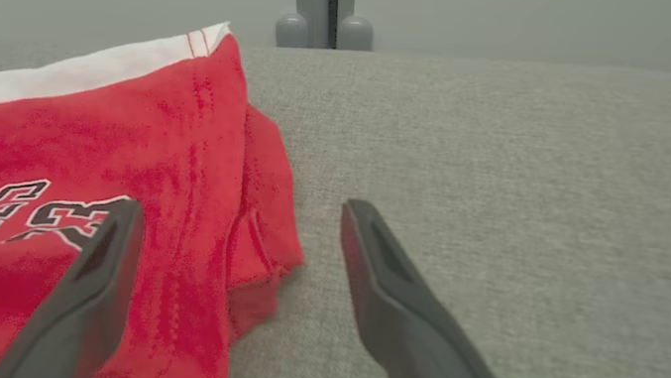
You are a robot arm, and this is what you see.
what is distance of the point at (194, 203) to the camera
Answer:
12.7 centimeters.
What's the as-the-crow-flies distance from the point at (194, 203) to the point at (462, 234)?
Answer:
7.9 centimeters.
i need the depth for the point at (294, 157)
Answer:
17.9 centimeters.
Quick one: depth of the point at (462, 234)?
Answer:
15.4 centimeters.
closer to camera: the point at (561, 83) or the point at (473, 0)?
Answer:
The point at (561, 83).
